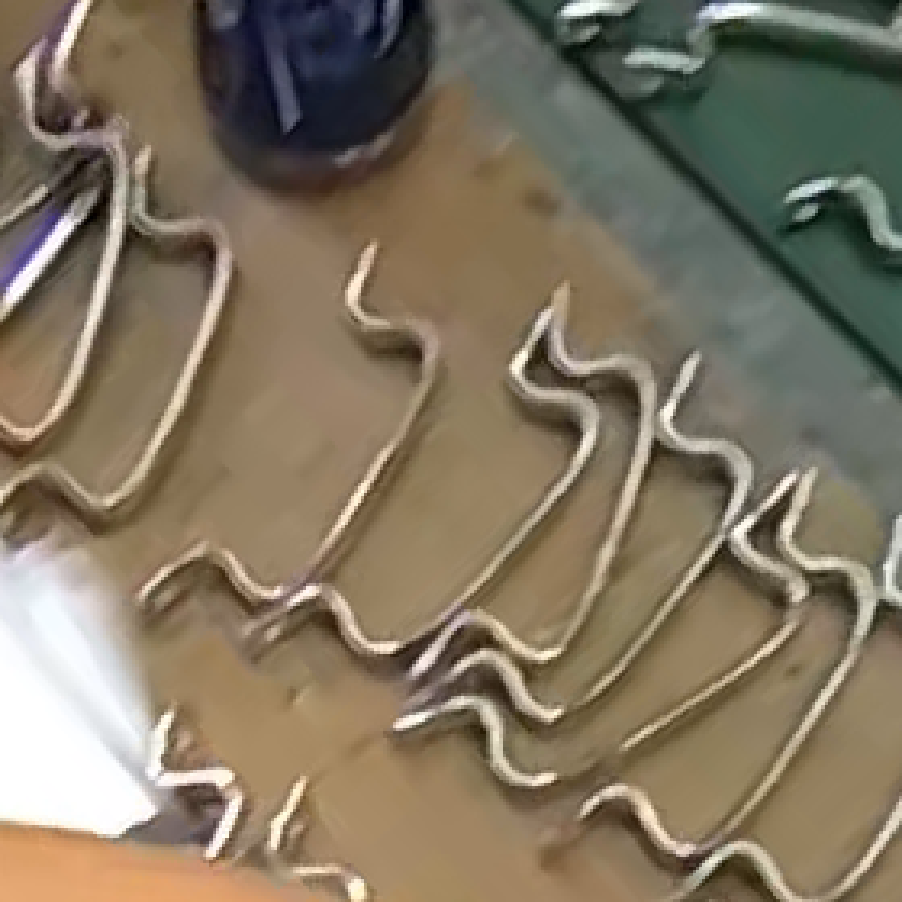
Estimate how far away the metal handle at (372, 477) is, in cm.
53.2
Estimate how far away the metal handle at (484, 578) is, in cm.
52.5
